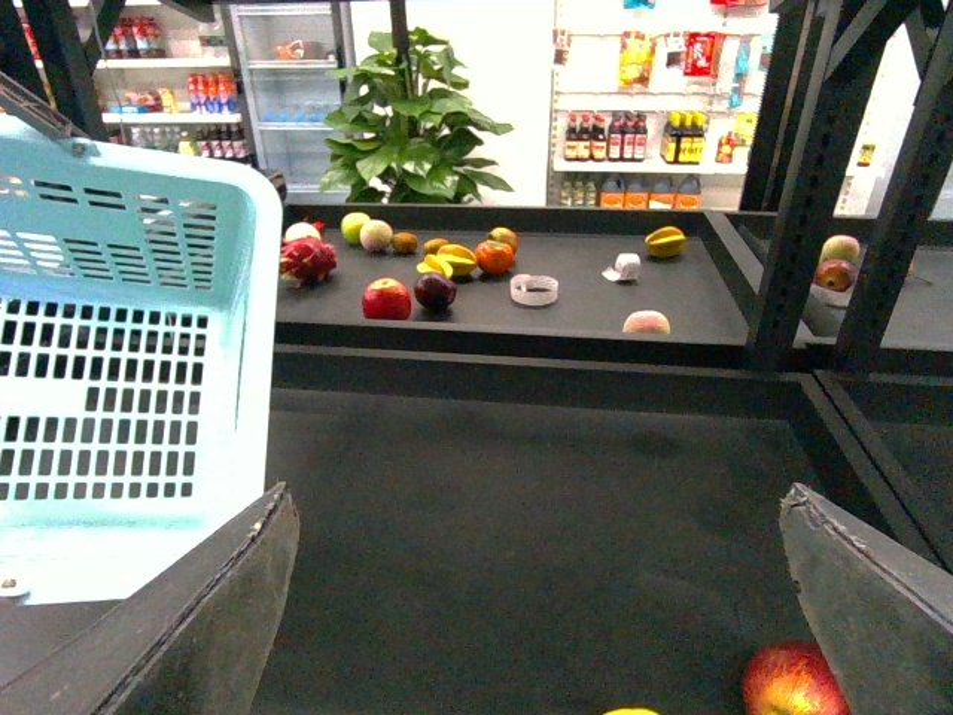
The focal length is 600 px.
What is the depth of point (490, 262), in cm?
130.8
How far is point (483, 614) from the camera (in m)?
0.579
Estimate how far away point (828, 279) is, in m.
1.210
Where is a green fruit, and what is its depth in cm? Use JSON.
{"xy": [352, 222], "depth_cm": 149.6}
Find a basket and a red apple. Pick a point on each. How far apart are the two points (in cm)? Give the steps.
Basket: at (140, 252), depth ≈ 45.9 cm
Red apple: at (384, 301), depth ≈ 109.3 cm
Difference across the image ≈ 9.6 cm
Depth difference = 109.3 - 45.9 = 63.4 cm
Straight-line distance = sqrt(difference across the image^2 + depth difference^2) = sqrt(9.6^2 + 63.4^2) = 64.1 cm
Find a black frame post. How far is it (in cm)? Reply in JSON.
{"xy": [920, 167], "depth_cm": 70.2}
